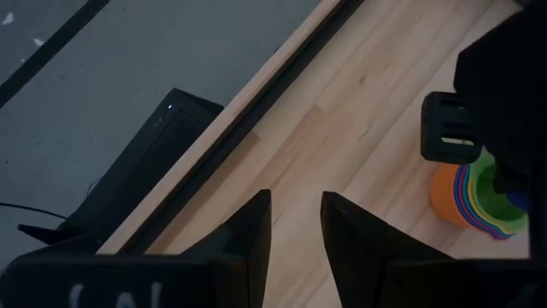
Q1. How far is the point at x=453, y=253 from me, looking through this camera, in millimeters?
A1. Around 326 mm.

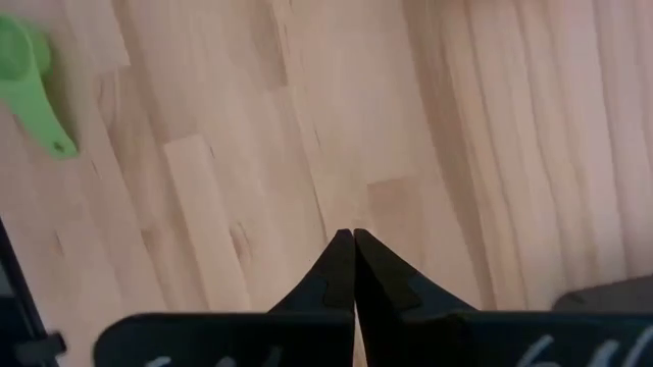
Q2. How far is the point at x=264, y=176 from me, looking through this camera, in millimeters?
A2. Around 311 mm.

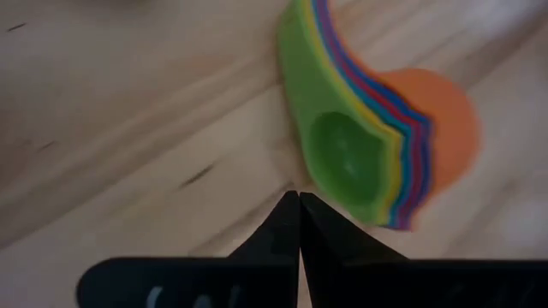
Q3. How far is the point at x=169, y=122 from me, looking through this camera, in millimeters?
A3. Around 160 mm.

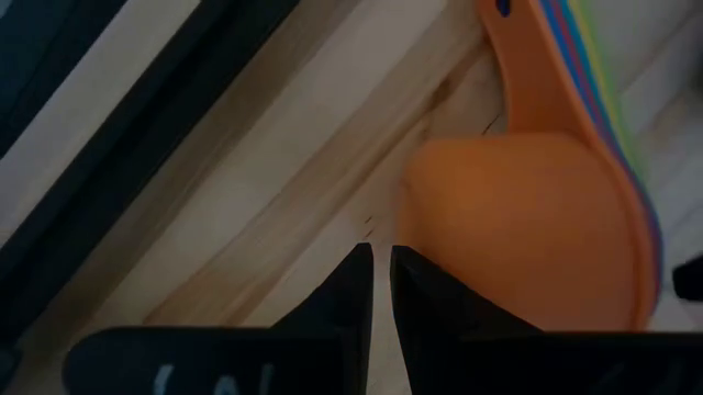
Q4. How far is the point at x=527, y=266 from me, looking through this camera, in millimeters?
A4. Around 89 mm.

